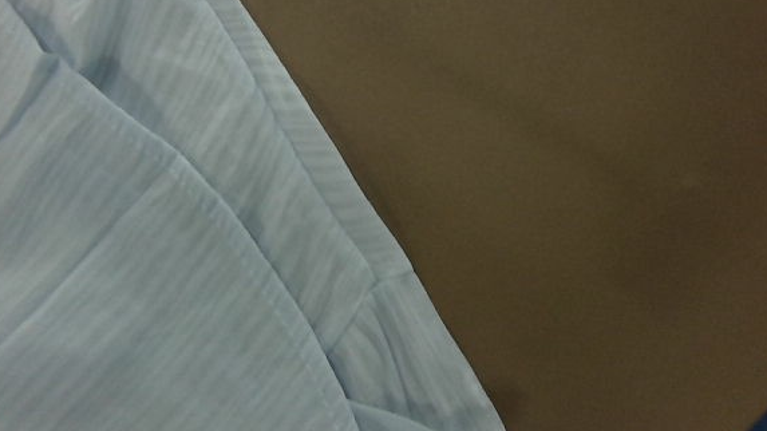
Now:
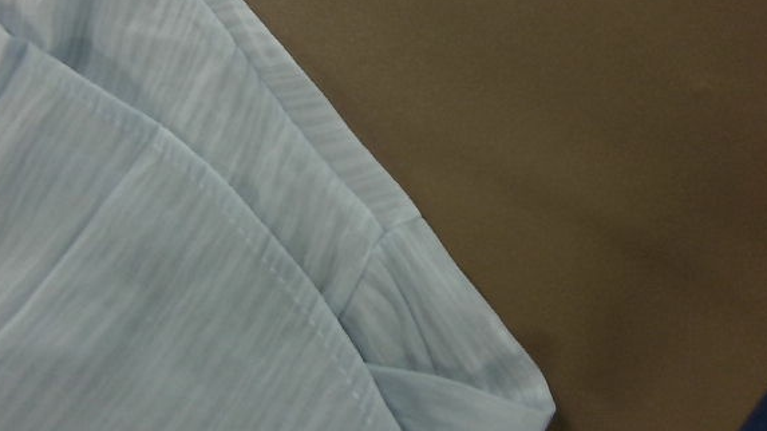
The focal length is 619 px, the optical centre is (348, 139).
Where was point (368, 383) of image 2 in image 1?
[349, 418]
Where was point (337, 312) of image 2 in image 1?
[326, 350]
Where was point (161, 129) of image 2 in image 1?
[179, 157]
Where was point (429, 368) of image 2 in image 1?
[404, 410]
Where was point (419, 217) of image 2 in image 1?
[411, 271]
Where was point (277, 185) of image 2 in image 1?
[282, 223]
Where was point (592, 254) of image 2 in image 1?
[565, 326]
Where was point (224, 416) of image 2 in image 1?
[215, 429]
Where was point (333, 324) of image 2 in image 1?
[322, 361]
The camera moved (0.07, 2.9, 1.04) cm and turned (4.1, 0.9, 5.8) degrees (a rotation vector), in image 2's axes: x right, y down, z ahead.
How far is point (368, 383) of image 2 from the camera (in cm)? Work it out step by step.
Same point in image 1: (349, 418)
Lens distortion: small
Without the rotation = (349, 418) rotated by (-4.1, -0.9, -5.8) degrees = (371, 472)
Disparity in y = 472 - 383 = 89 px
Pixels from centre = 472 - 139 = 333 px
Depth = (focal length * move down - pixels from centre * move ahead) / disparity = (619 * 2.9 - 333 * 1.04) / 89 = (1795.1 - 346.32) / 89 = 1448.78 / 89 = 16.3 cm
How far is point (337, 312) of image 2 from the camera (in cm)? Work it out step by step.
Same point in image 1: (326, 350)
Lens distortion: small
Without the rotation = (326, 350) rotated by (-4.1, -0.9, -5.8) degrees = (340, 402)
Disparity in y = 402 - 312 = 90 px
Pixels from centre = 402 - 139 = 263 px
Depth = (focal length * move down - pixels from centre * move ahead) / disparity = (619 * 2.9 - 263 * 1.04) / 90 = (1795.1 - 273.52) / 90 = 1521.58 / 90 = 16.9 cm
